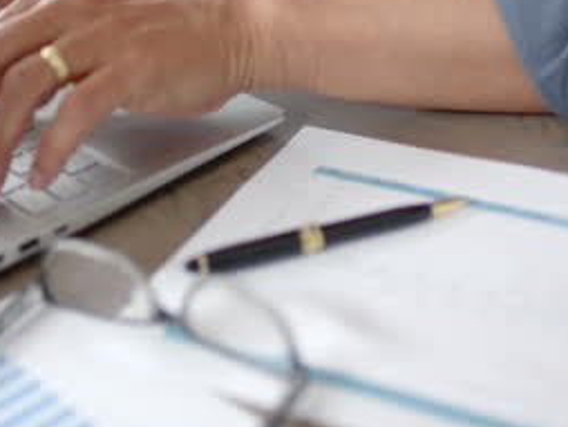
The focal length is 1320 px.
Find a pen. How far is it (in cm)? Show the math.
Location: (318, 238)
Edges: (186, 267), (466, 202)
Span in pixels = √((466 − 186)² + (267 − 202)²) = 287 px
True span ≈ 13.1 cm
Distance = focal length × true span ÷ span in pixels = 1320 × 13.1 ÷ 287 = 60.3 cm
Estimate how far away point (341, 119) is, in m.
0.713
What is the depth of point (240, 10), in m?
0.699
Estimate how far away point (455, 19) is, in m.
0.683
